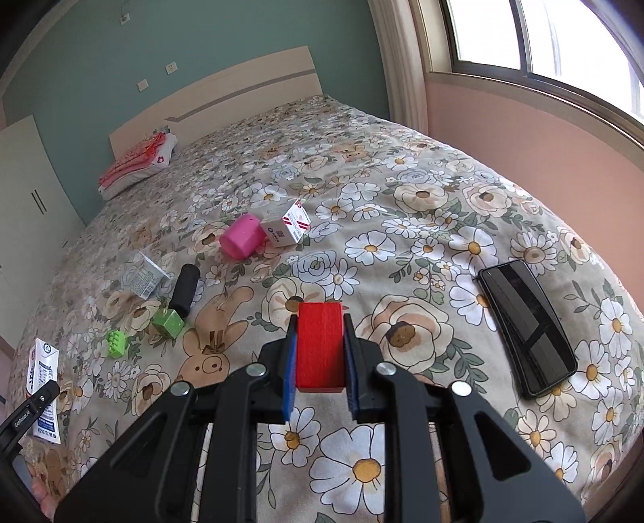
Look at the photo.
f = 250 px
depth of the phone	18.5 cm
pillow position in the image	(140, 168)
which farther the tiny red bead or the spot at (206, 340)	No tiny red bead visible
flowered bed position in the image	(403, 192)
